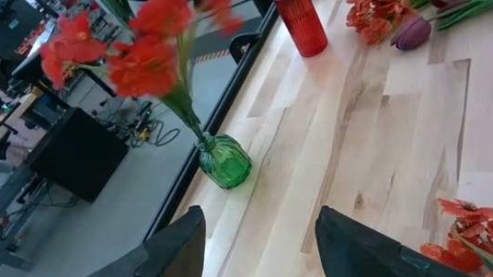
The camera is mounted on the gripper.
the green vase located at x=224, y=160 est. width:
8.4 centimetres
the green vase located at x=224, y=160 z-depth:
41.2 centimetres
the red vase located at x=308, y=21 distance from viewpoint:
47.3 centimetres
